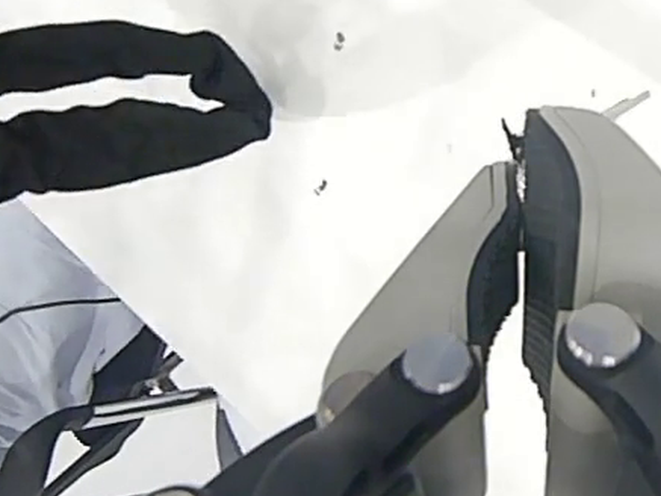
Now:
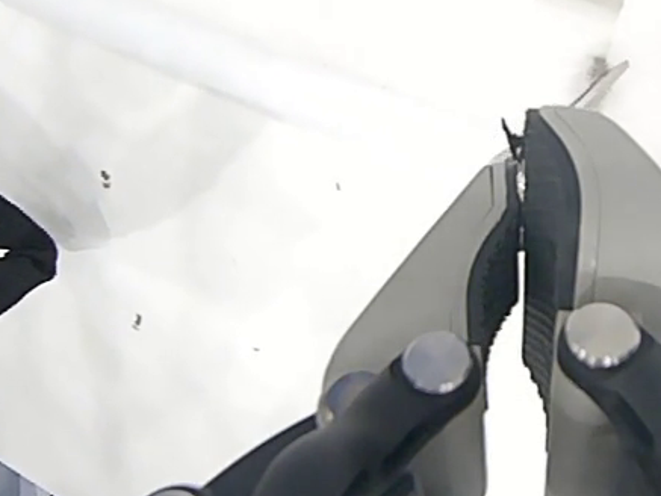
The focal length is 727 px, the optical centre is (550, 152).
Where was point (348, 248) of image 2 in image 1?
hidden
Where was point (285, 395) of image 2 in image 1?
hidden
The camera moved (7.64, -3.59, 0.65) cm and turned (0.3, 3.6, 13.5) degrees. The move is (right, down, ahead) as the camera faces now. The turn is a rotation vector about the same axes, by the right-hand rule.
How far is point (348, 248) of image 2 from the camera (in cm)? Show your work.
In image 1: hidden, so can't triangulate
Depth ≈ 29.0 cm
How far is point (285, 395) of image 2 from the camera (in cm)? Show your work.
In image 1: hidden, so can't triangulate
Depth ≈ 34.3 cm
